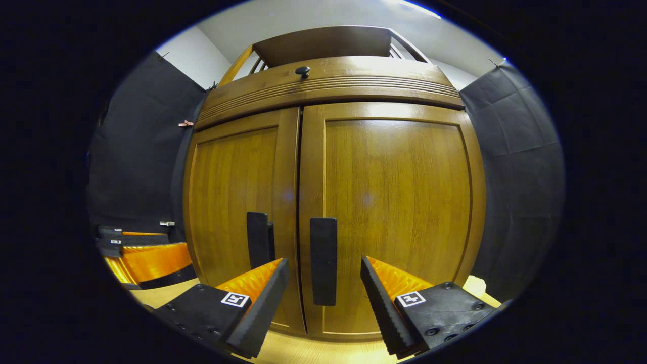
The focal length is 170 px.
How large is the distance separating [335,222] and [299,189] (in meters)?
0.075

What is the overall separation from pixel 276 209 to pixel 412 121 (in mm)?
235

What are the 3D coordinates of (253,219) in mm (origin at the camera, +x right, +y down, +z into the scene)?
(-83, 45, 175)

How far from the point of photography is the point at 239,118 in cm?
24.8

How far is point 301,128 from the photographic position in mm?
222

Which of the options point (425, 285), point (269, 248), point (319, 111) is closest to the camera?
point (425, 285)

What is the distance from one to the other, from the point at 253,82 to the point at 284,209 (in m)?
0.305

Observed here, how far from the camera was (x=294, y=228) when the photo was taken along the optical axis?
201 millimetres

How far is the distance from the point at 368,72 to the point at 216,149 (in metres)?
0.317

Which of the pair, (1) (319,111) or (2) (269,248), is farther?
(1) (319,111)

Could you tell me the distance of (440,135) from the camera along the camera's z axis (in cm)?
17.5

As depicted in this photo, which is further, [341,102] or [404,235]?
[341,102]

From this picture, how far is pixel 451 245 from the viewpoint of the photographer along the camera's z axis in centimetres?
15.7

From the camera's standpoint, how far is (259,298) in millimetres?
73

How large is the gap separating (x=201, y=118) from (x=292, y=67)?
0.242 metres

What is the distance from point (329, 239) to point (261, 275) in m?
0.077

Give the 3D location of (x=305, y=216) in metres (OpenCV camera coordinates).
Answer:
(-0.024, 0.043, 0.199)

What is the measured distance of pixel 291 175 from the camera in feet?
0.684

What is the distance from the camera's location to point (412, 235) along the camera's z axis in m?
0.173

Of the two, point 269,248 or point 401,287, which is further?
point 269,248

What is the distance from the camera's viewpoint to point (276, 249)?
203 millimetres

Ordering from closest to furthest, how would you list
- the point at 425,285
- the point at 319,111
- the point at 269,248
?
the point at 425,285 → the point at 269,248 → the point at 319,111

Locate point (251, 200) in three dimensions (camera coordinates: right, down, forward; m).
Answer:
(-0.106, 0.025, 0.218)
